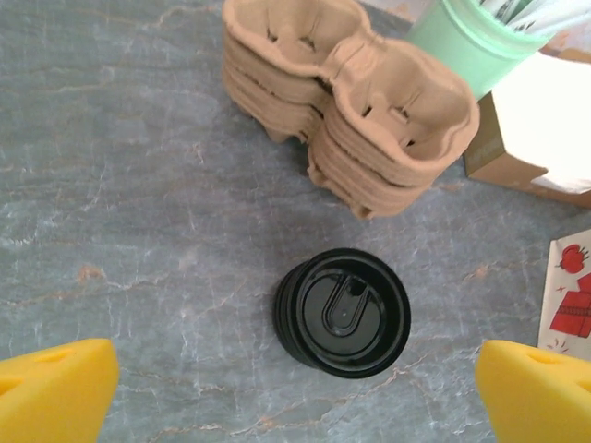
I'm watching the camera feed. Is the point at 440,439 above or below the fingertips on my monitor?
In the photo, the point at 440,439 is below the fingertips.
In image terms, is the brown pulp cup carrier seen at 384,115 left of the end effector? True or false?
False.
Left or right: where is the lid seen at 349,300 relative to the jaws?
Right, no doubt.
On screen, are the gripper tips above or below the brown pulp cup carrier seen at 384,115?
The gripper tips appear below the brown pulp cup carrier seen at 384,115 in the picture.
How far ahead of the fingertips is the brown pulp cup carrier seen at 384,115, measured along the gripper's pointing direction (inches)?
Looks like 9.9 in.
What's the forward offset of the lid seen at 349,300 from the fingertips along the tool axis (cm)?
15.0 cm or so.
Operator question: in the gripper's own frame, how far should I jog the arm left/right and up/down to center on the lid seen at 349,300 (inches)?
The gripper should go 1.6 in to the right and 3.9 in down.
